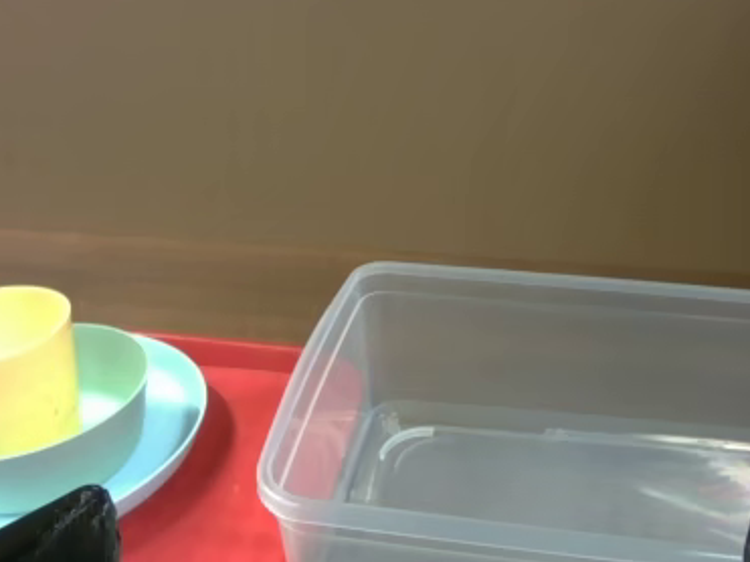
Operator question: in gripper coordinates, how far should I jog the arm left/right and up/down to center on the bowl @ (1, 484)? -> Left by 19.1 centimeters, down by 13.0 centimeters.
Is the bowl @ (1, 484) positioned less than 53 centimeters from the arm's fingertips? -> Yes.
